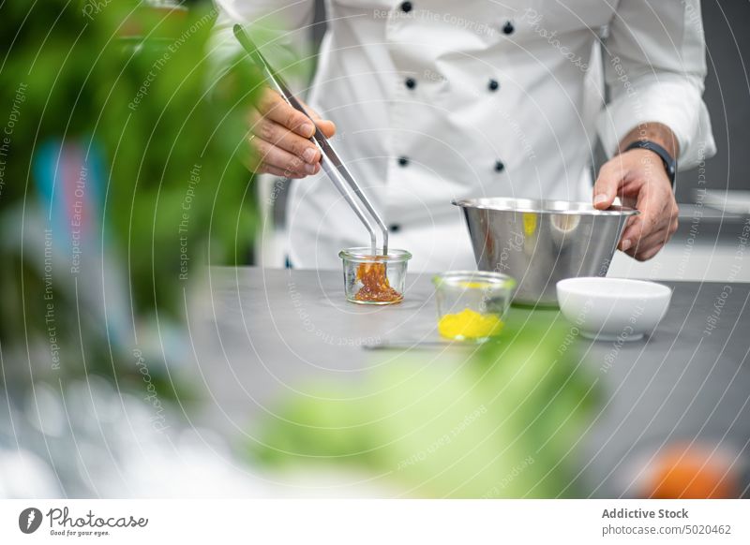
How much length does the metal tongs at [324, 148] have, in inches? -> around 11.5 in
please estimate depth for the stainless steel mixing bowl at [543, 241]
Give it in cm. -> around 109.5 cm
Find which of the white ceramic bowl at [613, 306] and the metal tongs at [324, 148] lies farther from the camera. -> the metal tongs
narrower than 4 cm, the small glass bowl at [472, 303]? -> no
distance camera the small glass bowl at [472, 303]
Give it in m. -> around 1.031 m
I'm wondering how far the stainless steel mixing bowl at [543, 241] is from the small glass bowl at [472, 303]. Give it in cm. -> around 11.6 cm
